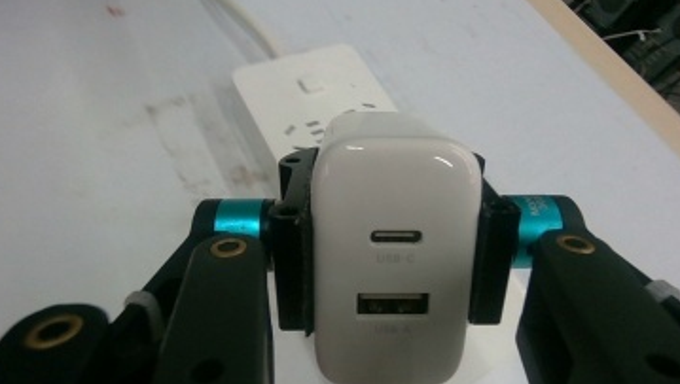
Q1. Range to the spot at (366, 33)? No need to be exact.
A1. around 34cm

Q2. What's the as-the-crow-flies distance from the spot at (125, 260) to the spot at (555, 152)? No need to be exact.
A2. around 30cm

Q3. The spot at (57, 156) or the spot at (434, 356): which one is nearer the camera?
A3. the spot at (434, 356)

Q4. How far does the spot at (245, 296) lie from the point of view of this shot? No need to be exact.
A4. around 6cm

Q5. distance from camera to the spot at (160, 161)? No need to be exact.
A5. around 24cm

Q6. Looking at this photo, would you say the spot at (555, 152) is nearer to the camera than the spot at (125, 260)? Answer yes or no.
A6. no

